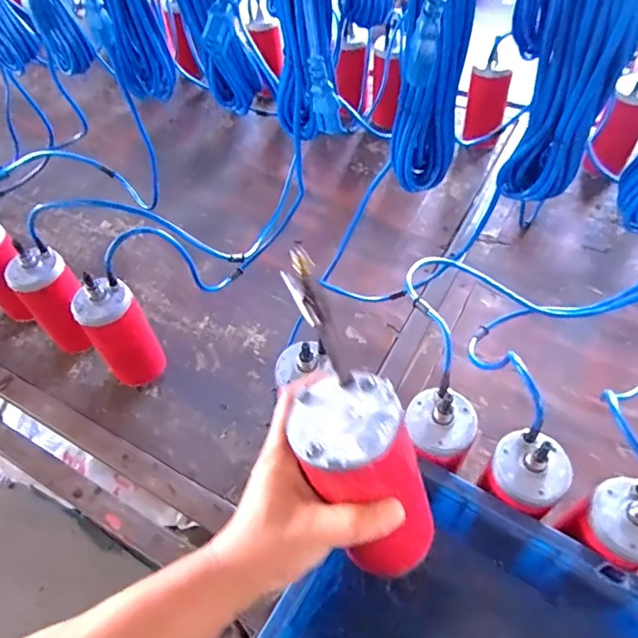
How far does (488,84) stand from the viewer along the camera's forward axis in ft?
3.095

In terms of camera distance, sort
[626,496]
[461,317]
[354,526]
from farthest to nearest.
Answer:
1. [461,317]
2. [626,496]
3. [354,526]

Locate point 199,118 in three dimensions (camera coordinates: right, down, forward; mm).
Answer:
(-267, -447, 1144)

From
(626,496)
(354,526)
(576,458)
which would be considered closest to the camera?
(354,526)

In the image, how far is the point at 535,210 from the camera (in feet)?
3.028

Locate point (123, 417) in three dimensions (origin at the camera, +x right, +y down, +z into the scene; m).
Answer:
(-0.283, 0.142, 0.742)

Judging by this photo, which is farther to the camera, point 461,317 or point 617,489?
point 461,317

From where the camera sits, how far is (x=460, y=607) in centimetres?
54.3

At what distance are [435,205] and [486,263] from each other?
16.3 centimetres

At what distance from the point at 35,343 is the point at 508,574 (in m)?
0.763

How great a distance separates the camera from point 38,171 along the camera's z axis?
1.007m

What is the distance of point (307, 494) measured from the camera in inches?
13.75

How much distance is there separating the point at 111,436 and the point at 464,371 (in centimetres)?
51.3

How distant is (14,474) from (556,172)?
145.5 centimetres

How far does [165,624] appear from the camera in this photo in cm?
33.7

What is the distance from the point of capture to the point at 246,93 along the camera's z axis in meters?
0.629

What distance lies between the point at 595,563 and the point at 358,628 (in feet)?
0.816

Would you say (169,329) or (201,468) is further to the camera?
(169,329)

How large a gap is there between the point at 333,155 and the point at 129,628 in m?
0.973

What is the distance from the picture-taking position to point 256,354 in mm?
801

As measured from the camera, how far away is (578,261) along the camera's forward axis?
2.881 ft

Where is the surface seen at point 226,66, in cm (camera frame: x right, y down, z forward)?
(-10.7, -29.1, 59.2)

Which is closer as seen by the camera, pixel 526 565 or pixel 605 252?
pixel 526 565
